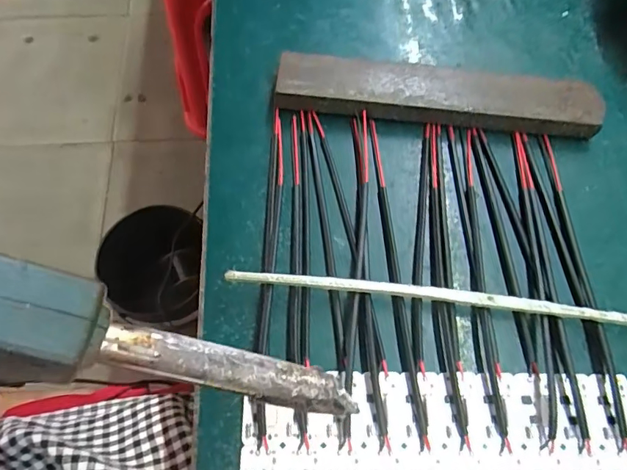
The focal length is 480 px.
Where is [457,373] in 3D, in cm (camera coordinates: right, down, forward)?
(7.5, 7.2, 25.1)

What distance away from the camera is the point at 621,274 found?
274 mm

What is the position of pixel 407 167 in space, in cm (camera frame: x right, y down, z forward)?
(5.8, -4.2, 29.7)

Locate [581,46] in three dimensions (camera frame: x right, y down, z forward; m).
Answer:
(0.186, -0.131, 0.336)

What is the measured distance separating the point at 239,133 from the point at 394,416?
18.7 centimetres

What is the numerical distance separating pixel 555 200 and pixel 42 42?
1295mm

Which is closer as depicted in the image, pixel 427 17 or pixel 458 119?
pixel 458 119

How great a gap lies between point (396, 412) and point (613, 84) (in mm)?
259

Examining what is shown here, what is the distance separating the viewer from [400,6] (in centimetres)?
34.4

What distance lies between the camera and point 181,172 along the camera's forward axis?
3.455 ft

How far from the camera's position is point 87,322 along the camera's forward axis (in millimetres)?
138

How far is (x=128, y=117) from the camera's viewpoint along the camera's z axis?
1126mm

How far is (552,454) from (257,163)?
22.1cm

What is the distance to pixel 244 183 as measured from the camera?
11.42 inches

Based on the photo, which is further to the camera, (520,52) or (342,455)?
(520,52)

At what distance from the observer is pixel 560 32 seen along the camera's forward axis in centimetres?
33.9

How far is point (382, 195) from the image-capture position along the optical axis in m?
0.288

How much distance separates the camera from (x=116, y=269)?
2.813ft

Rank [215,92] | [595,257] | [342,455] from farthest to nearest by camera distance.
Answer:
[215,92] > [595,257] > [342,455]

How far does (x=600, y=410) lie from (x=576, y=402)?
0.012 metres

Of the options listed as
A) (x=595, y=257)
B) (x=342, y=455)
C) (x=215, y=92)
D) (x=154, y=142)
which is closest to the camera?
(x=342, y=455)

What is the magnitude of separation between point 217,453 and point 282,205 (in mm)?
136

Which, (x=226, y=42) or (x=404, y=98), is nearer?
(x=404, y=98)
